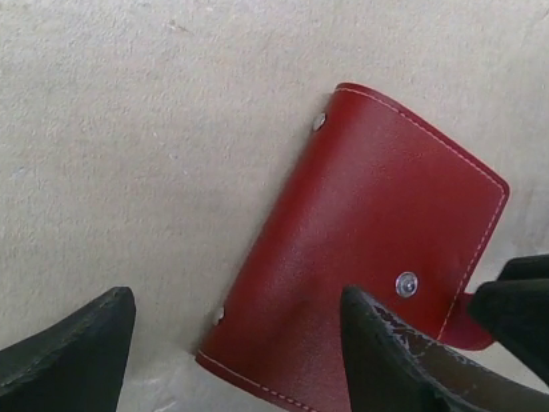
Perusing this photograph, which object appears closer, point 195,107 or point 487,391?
point 487,391

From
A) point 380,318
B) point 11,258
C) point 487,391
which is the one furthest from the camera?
point 11,258

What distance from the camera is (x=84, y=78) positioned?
147mm

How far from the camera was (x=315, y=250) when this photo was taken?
0.540 ft

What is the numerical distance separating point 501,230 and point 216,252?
0.450 ft

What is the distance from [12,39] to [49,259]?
61 mm

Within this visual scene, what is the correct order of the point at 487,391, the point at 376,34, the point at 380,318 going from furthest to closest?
the point at 376,34 > the point at 380,318 > the point at 487,391

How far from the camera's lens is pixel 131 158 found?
0.155m

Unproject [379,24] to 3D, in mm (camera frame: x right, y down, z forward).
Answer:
(39, -68, 194)

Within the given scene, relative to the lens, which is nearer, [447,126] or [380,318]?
[380,318]

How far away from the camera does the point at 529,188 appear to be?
24.2 cm

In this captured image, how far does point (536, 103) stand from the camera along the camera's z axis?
9.41 inches

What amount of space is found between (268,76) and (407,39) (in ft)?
0.206

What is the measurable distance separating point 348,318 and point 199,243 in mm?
57

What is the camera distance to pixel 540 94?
0.787 ft

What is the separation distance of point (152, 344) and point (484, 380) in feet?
0.358

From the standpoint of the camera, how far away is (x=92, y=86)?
14.9 cm

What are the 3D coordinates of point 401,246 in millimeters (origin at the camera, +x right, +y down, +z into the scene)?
(43, 13, 174)

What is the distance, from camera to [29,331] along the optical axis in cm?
14.6

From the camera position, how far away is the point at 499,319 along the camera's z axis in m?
0.150

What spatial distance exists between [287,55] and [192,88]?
3.6 centimetres

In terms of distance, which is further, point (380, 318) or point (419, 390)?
point (380, 318)

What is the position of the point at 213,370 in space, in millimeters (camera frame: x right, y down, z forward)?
(-19, 51, 162)
